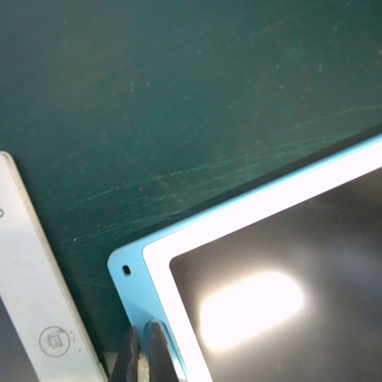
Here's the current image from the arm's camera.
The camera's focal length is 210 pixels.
[request] Could you figure out which of pixel <155, 197> and pixel <379, 121> is farther away?
[reply] Pixel <379, 121>.
[request] Could you figure out which of pixel <342, 26> and pixel <145, 341> is farther away?
[reply] Pixel <342, 26>.
[request] Could you figure out which of pixel <146, 131> and pixel <366, 119> is farther away?
[reply] Pixel <366, 119>.
[request] Tell me the distance from the camera to the drawing tablet near <304, 264>.
[reply] Approximately 4.1 in.
[request] how far between the drawing tablet near <304, 264> and pixel <342, 26>
[reply] Approximately 3.6 in.
[request] For this image, determine the depth of pixel <218, 237>.
[reply] Approximately 3.7 in.
